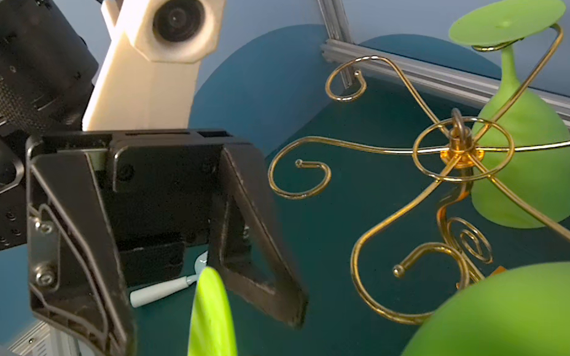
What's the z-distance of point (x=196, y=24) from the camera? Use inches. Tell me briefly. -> The camera is separated from point (x=196, y=24) by 6.0 inches.
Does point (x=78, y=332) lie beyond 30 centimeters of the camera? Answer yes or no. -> no
